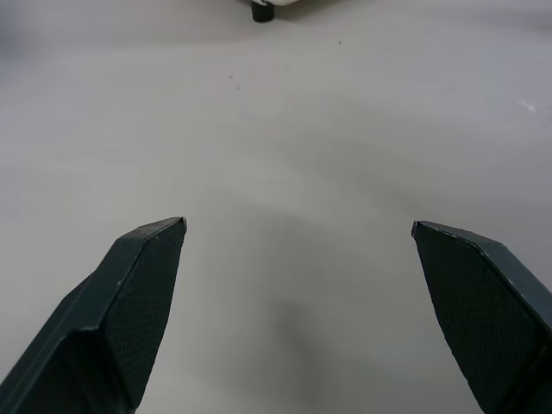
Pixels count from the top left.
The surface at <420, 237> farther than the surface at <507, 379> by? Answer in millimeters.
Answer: The surface at <420, 237> sits 35 mm further back.
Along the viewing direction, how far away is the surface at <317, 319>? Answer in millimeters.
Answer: Estimated at 117 mm.
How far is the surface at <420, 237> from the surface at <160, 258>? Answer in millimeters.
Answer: Just about 70 mm.
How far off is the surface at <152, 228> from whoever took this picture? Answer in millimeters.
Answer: It's roughly 84 mm from the lens.
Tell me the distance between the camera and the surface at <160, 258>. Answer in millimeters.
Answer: Roughly 80 mm from the viewpoint.
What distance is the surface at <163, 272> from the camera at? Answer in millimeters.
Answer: Close to 82 mm.
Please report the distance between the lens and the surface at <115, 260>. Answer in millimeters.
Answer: Its depth is about 67 mm.
